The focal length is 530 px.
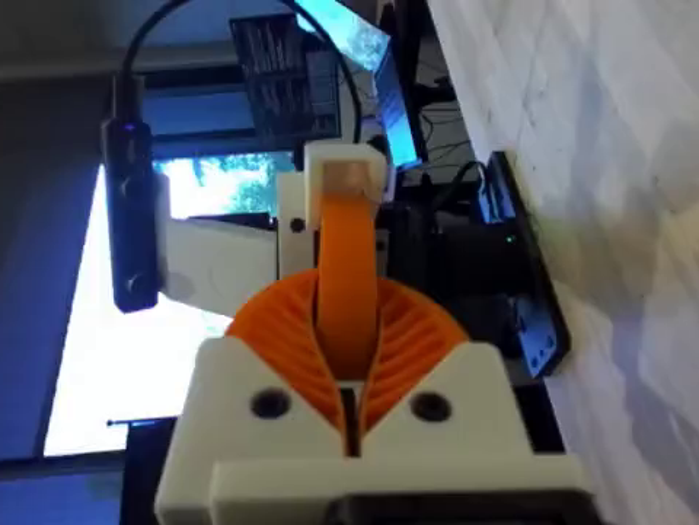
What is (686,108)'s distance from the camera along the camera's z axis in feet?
0.830

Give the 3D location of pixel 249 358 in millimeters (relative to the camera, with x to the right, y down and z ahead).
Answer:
(-24, 23, 125)

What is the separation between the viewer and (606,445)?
1.149 feet

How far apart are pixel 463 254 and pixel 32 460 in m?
2.545

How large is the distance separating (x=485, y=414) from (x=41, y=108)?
3.818 m

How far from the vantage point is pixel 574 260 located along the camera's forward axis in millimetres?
376

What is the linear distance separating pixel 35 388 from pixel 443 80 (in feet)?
7.798

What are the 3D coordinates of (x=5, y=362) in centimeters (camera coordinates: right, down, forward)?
(-165.9, 48.1, 252.4)

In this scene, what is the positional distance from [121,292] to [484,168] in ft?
1.155

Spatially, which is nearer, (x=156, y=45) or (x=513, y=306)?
(x=513, y=306)

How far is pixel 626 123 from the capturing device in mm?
302

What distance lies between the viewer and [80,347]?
2.619 metres

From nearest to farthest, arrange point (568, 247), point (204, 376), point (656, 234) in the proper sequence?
1. point (204, 376)
2. point (656, 234)
3. point (568, 247)

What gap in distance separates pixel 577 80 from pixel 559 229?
0.104 m

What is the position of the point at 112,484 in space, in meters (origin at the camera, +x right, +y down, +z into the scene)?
(-1.001, 0.940, 2.235)

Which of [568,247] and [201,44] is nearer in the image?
[568,247]

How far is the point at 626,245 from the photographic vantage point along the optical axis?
311mm

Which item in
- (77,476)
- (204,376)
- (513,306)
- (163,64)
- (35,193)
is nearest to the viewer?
(204,376)

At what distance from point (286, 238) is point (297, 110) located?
1886mm

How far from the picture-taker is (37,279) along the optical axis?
107.59 inches

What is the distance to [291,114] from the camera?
6.887 ft

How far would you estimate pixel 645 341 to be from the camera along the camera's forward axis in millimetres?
299
